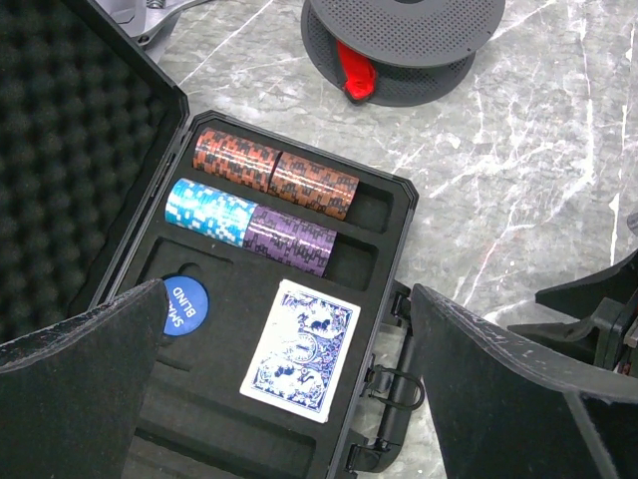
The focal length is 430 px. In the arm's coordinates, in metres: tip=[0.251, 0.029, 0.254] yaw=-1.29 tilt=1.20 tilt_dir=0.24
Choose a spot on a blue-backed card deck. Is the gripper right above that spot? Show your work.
Blue-backed card deck: at (292, 374)
Going straight down, the gripper lands at: (274, 339)
Offset right in the image: about 0.014 m
Offset up in the image: about -0.026 m
Image right, in the arm's axes = (cos(yaw), sin(yaw)) = (cos(-1.29), sin(-1.29)) = (0.277, -0.961)
Image up, in the arm's axes = (-sin(yaw), cos(yaw)) = (0.961, 0.277)
Move = offset right * image right + offset up * image up = 0.014 * (0.277, -0.961) + (-0.026) * (0.961, 0.277) = (-0.021, -0.021) m
Target = tip + move = (0.251, 0.029) + (-0.021, -0.021) = (0.230, 0.008) m
Length of the move = sqrt((-0.021)^2 + (-0.021)^2) = 0.030 m
Lined up (within 0.02 m)? 0.030 >= 0.02, so no
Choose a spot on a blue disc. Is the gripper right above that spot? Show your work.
Blue disc: at (186, 291)
Going straight down, the gripper lands at: (274, 339)
Offset right in the image: about -0.069 m
Offset up in the image: about 0.035 m
Image right, in the arm's axes = (cos(yaw), sin(yaw)) = (cos(-1.29), sin(-1.29)) = (0.277, -0.961)
Image up, in the arm's axes = (-sin(yaw), cos(yaw)) = (0.961, 0.277)
Move = offset right * image right + offset up * image up = -0.069 * (0.277, -0.961) + 0.035 * (0.961, 0.277) = (0.015, 0.076) m
Target = tip + move = (0.251, 0.029) + (0.015, 0.076) = (0.266, 0.105) m
Length of the move = sqrt(0.015^2 + 0.076^2) = 0.077 m
Lined up (within 0.02 m)? 0.077 >= 0.02, so no
